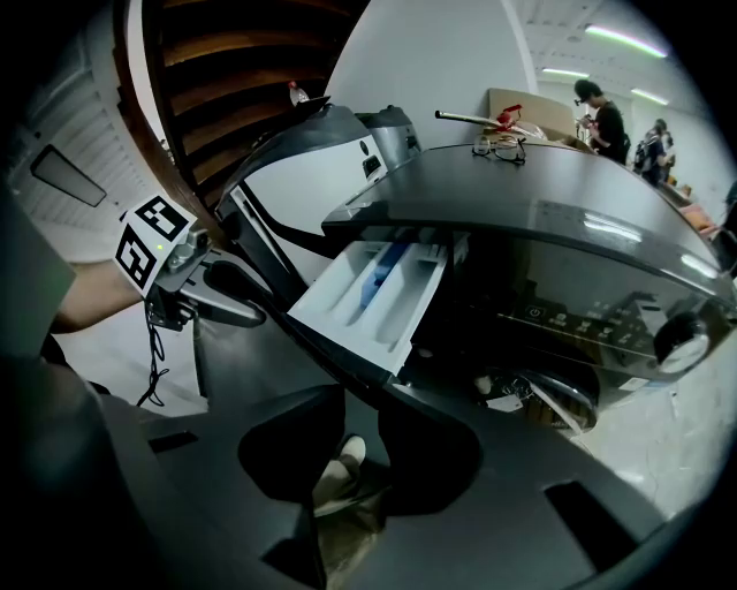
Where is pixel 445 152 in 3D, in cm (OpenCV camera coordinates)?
(20.7, -37.9, 34.9)

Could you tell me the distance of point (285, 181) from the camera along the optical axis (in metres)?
0.395

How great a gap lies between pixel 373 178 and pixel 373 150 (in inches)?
5.13

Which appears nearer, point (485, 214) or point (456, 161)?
point (485, 214)

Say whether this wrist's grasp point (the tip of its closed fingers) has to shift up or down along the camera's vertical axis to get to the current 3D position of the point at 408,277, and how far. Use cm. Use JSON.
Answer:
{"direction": "up", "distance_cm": 7.5}

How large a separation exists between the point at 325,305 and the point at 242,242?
69.6 centimetres

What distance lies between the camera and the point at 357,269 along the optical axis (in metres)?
0.232

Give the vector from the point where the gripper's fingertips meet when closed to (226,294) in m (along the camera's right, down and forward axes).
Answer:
(-0.152, -0.058, 0.061)

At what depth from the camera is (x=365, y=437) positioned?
71.6 centimetres

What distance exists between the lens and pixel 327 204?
1.457 feet

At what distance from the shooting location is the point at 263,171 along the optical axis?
0.375m

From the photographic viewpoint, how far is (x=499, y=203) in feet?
0.412

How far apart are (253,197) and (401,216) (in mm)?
525

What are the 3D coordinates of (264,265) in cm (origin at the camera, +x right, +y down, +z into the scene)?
(-46.3, -15.0, 72.3)

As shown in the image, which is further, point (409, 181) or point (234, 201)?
point (234, 201)

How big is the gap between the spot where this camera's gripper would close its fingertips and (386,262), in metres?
0.137

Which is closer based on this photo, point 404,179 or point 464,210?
point 464,210

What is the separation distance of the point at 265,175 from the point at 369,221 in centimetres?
42.7

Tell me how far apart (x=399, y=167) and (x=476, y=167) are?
0.208 m

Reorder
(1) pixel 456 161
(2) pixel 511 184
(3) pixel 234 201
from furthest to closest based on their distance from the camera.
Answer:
(3) pixel 234 201 → (1) pixel 456 161 → (2) pixel 511 184

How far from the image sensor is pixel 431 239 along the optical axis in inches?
6.14

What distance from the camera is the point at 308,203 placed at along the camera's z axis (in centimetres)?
43.9

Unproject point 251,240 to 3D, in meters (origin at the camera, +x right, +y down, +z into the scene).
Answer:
(-0.460, -0.235, 0.610)

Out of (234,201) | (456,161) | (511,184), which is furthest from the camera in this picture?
(234,201)

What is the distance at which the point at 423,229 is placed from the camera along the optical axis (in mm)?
151

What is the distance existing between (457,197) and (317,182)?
1.284 feet

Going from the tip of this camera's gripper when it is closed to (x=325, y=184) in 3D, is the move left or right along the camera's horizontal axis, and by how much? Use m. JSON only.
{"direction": "left", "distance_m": 0.101}
